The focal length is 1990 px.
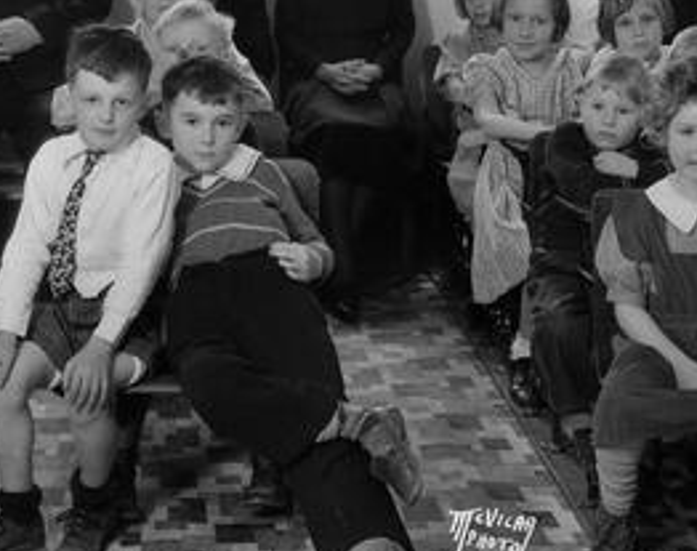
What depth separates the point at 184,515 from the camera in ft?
13.7

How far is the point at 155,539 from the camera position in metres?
4.01

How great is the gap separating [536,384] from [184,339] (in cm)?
139

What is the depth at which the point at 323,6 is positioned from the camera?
21.7 ft

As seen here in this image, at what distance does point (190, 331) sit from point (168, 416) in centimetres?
110

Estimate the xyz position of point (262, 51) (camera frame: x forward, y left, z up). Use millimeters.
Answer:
(6529, 284, 735)

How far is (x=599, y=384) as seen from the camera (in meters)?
4.25

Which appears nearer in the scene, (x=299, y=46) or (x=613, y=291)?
(x=613, y=291)

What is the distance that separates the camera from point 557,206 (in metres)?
4.72

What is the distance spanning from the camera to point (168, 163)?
3.93 metres

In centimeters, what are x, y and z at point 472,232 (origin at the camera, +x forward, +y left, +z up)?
(563, -35, 12)

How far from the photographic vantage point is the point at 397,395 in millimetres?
5122

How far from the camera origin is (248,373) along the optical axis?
12.0ft

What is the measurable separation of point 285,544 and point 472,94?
1.92 metres

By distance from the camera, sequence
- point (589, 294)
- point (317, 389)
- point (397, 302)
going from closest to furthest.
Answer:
point (317, 389) → point (589, 294) → point (397, 302)

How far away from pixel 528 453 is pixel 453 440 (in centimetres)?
19

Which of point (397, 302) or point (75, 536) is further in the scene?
point (397, 302)

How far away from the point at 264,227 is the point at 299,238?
121 mm

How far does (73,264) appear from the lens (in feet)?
13.0

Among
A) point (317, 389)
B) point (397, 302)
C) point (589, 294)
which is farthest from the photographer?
point (397, 302)

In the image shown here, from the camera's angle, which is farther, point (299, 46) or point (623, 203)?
point (299, 46)

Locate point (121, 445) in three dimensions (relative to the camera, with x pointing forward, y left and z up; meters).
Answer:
(4.00, 0.46, -0.34)

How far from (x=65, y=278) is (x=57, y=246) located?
66 millimetres
